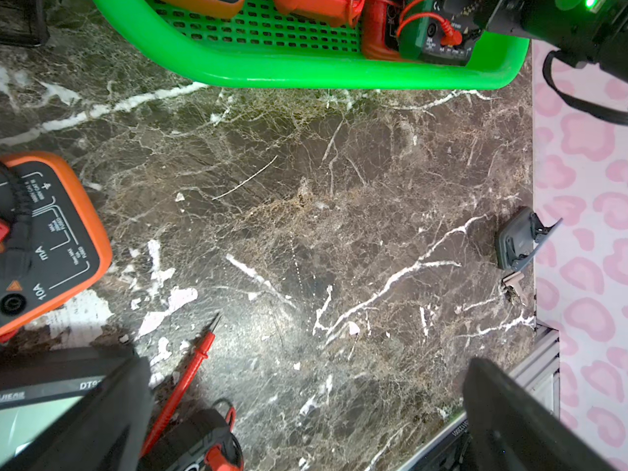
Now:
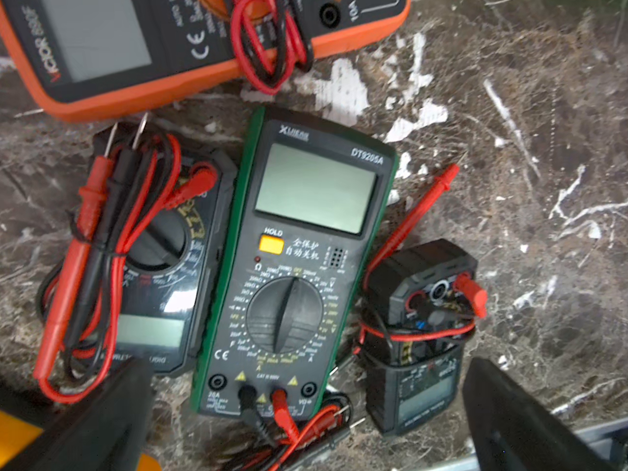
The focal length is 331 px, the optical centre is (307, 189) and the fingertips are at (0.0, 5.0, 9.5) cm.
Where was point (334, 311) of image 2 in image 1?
out of view
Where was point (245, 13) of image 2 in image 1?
out of view
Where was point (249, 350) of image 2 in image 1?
out of view
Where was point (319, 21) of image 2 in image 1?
[1, 313]
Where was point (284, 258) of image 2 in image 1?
out of view
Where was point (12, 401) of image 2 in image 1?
out of view
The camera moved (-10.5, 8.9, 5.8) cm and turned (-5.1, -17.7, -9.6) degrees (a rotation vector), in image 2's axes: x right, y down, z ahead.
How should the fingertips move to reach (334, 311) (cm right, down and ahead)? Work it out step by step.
Match in image 1: out of view, so can't triangulate
Depth by eye ≈ 19.2 cm
Right of the camera ≈ 1.5 cm
Down from the camera ≈ 6.6 cm
From the fingertips = (right, down, depth) - fingertips = (1.5, 6.6, 19.2) - (0.0, 5.0, 9.5) = (1.5, 1.6, 9.7) cm
Between the fingers? no
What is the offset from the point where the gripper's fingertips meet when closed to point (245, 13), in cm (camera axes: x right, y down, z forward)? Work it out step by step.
Match in image 1: out of view, so can't triangulate
Depth by eye ≈ 12.8 cm
Right of the camera ≈ -2.4 cm
Down from the camera ≈ -6.4 cm
From the fingertips = (right, down, depth) - fingertips = (-2.4, -6.4, 12.8) - (0.0, 5.0, 9.5) = (-2.4, -11.4, 3.3) cm
Between the fingers? no
